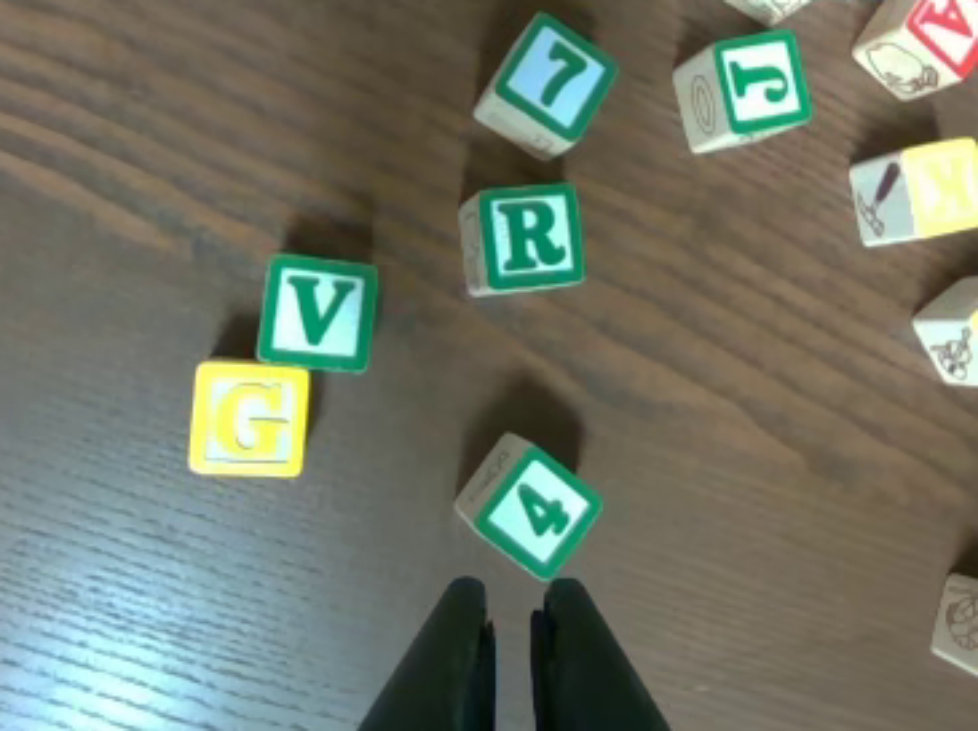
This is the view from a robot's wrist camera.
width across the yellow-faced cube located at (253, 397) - 30 millimetres.
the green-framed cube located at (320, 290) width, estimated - 30 millimetres.
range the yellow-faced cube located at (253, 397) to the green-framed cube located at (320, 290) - 34 millimetres.
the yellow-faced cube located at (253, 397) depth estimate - 238 millimetres.
